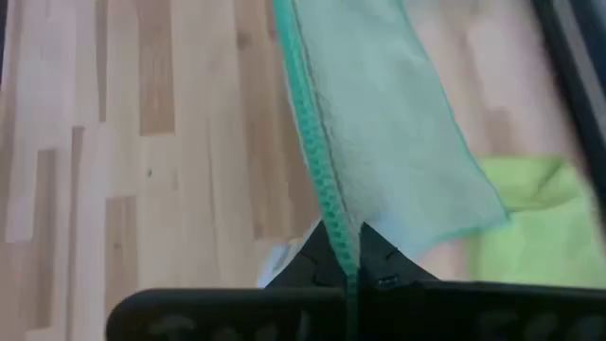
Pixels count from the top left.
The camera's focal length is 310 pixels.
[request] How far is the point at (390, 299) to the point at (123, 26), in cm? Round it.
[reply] around 51 cm
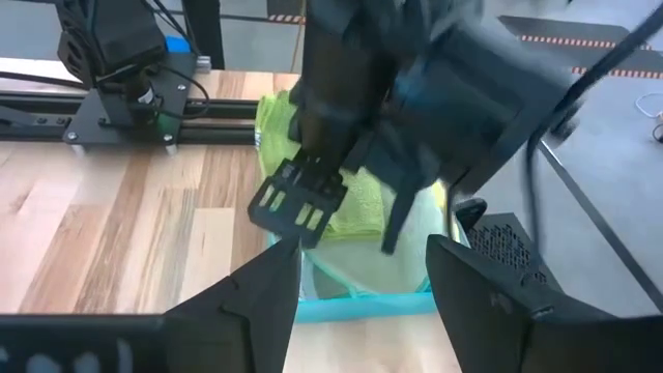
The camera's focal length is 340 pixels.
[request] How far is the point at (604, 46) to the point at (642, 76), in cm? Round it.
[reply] around 45 cm
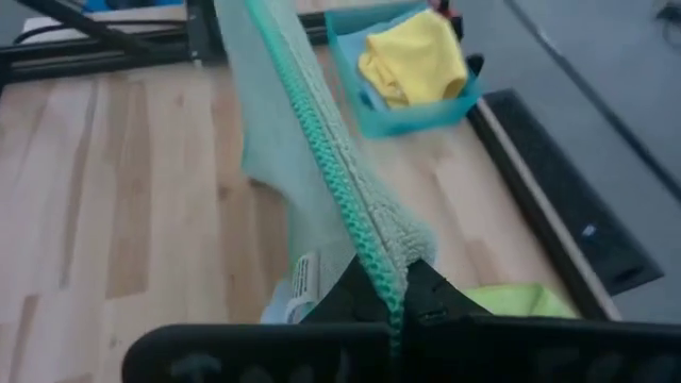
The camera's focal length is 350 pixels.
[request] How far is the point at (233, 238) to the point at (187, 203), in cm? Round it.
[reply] around 8 cm
